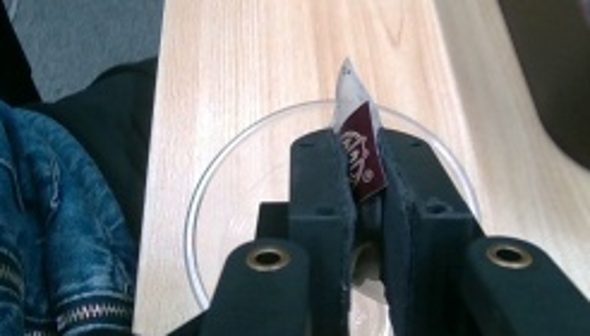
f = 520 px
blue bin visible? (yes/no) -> No
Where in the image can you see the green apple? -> This photo doesn't show any green apple.
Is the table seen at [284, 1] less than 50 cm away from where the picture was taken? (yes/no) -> Yes
